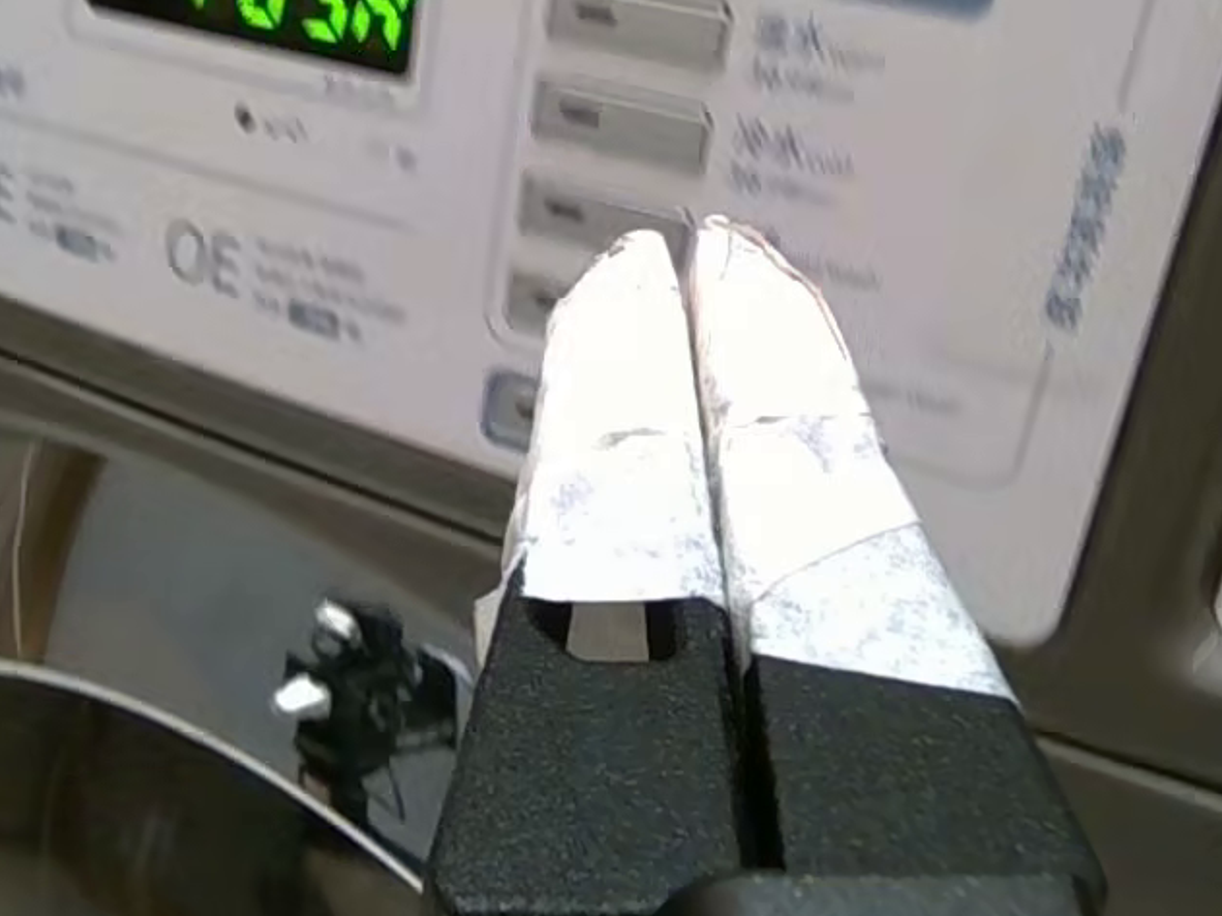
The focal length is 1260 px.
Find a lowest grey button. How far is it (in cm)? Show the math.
Pixel: (605, 117)
Edge pixels: (538, 100), (707, 142)
Span in the image = sqrt((707 - 538)^2 + (142 - 100)^2) = 174 px
Actual span ≈ 2.8 cm
Depth = focal length * actual span / span in the image = 1260 * 2.8 / 174 = 20.3 cm
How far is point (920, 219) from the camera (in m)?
0.18
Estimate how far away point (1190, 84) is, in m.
0.16
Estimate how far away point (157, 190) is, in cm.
23.2
